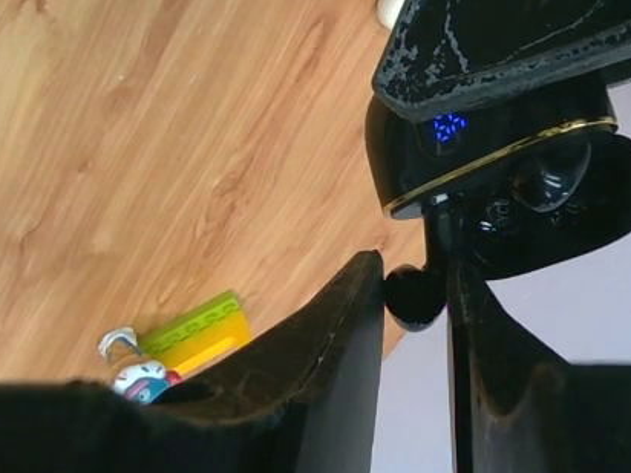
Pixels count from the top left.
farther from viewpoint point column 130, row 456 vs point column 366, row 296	Point column 366, row 296.
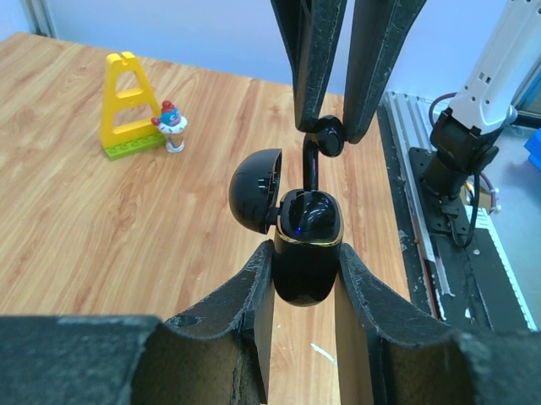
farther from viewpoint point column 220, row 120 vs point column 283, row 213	Point column 220, row 120.
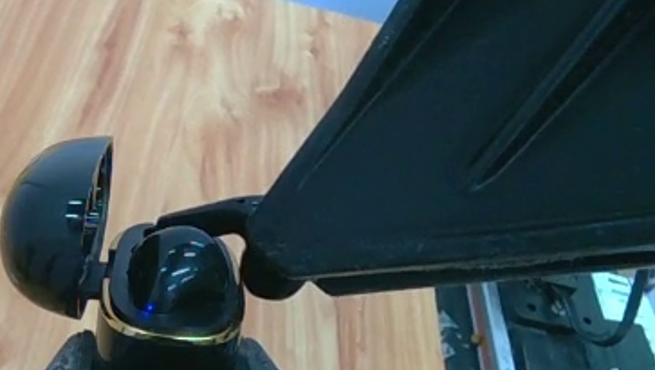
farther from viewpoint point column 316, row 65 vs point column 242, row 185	Point column 316, row 65.
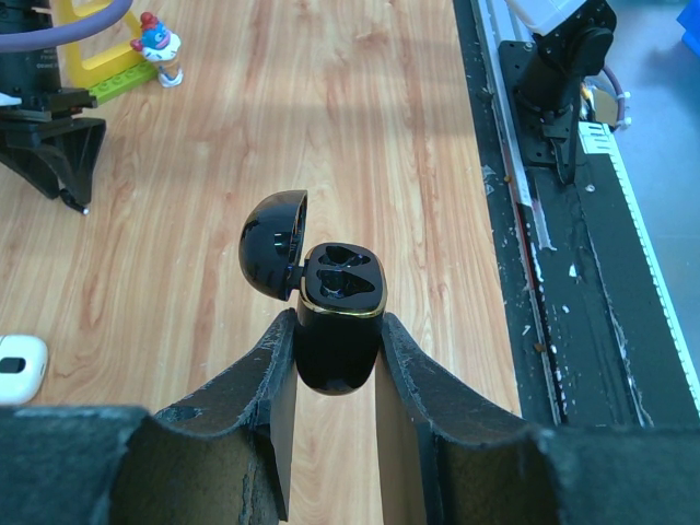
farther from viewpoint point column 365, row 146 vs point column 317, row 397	Point column 365, row 146.
